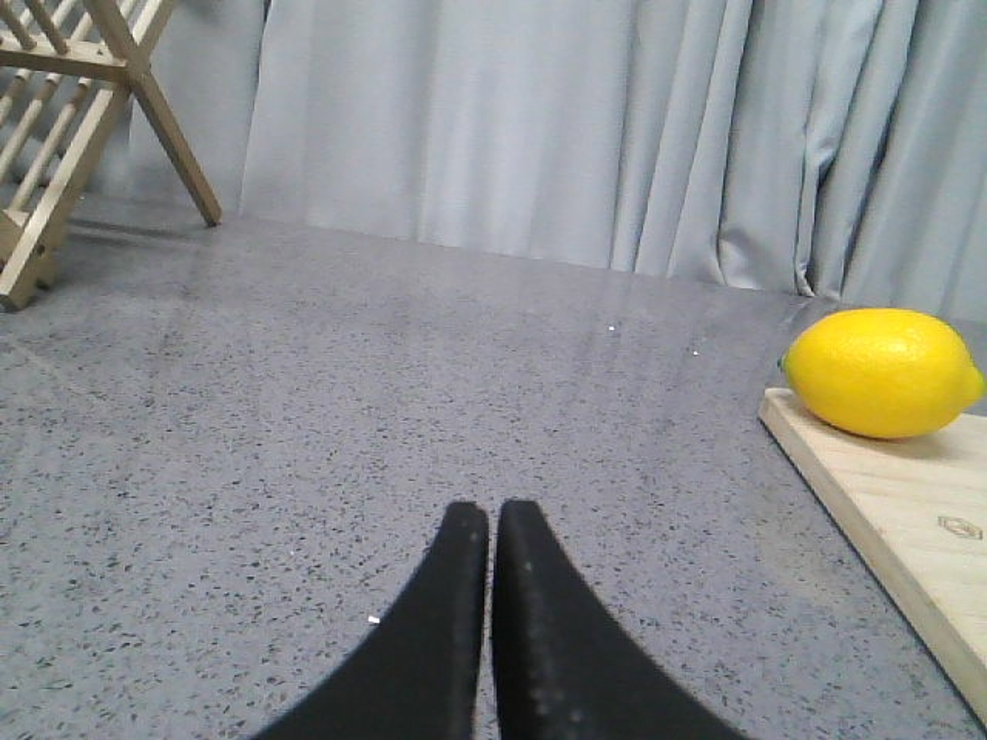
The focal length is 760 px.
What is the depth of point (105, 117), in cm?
52.2
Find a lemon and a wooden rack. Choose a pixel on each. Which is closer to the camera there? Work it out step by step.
Lemon: at (889, 373), depth ~ 36.5 cm
Wooden rack: at (70, 107), depth ~ 53.3 cm
Depths: 36.5 < 53.3
Closer: lemon
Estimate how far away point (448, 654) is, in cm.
7.1
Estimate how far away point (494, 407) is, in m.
0.41
